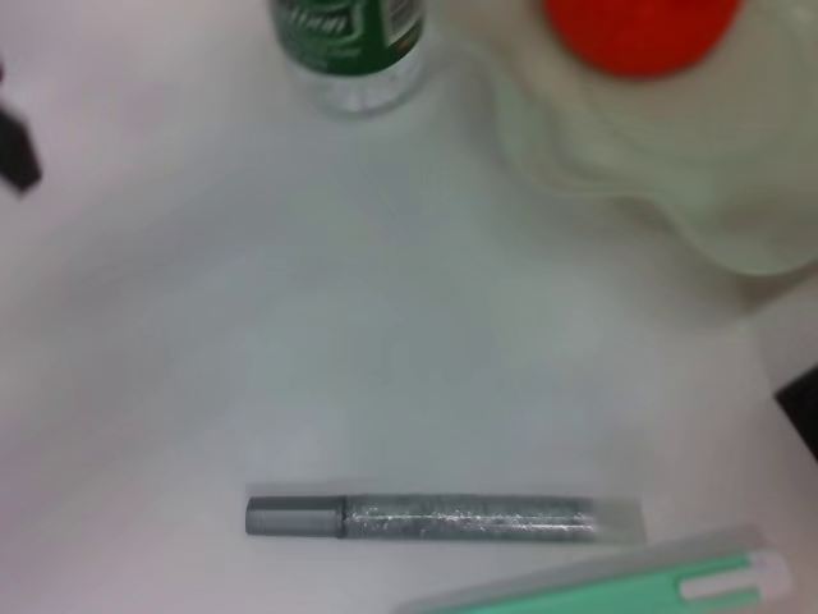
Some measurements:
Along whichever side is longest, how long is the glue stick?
5.2 inches

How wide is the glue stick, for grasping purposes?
0.6 inches

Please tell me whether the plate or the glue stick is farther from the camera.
the plate

